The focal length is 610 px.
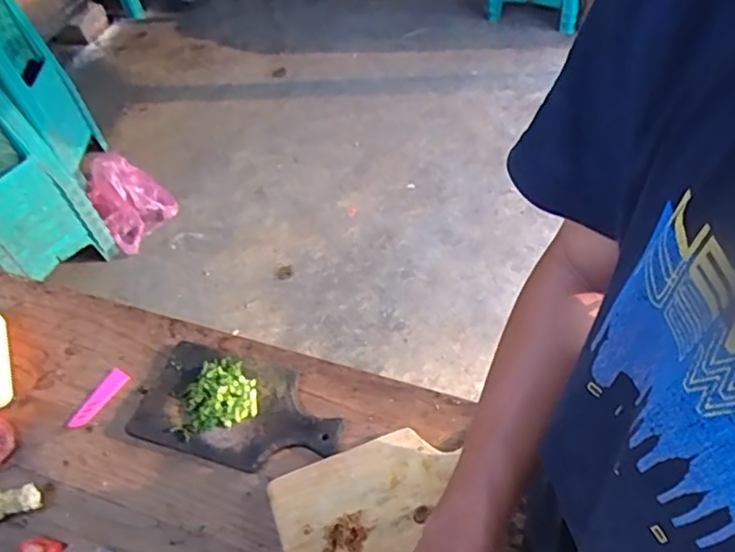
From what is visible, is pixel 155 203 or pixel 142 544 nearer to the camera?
pixel 142 544

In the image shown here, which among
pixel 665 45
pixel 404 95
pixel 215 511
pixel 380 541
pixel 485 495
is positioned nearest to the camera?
pixel 665 45

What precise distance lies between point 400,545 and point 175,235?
1692 millimetres

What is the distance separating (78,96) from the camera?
91.09 inches

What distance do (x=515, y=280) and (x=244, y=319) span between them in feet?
2.780

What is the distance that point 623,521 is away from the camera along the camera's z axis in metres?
0.278

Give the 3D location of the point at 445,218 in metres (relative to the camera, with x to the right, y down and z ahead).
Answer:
(0.258, -0.179, 1.991)

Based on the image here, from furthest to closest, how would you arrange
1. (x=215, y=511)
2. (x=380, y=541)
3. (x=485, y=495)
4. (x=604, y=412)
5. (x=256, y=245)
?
1. (x=256, y=245)
2. (x=215, y=511)
3. (x=380, y=541)
4. (x=485, y=495)
5. (x=604, y=412)

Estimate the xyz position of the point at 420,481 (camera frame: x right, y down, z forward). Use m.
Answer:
(0.059, 0.231, 0.655)

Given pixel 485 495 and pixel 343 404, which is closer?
pixel 485 495

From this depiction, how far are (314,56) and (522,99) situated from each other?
0.921 metres

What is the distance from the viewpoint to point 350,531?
62.4 cm

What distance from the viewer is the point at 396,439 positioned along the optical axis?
2.269ft

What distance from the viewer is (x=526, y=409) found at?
41.3 centimetres

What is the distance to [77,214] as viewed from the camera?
1.916 m

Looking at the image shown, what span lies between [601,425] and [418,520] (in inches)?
14.50

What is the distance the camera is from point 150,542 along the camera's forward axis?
2.187ft

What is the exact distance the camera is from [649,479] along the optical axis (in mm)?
248

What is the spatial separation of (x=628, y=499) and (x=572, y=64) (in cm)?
21.6

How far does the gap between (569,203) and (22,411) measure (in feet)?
2.482

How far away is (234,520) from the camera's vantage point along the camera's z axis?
66.9cm

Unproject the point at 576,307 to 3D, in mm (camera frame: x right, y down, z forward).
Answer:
(151, 23, 428)

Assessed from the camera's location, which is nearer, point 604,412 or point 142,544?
point 604,412
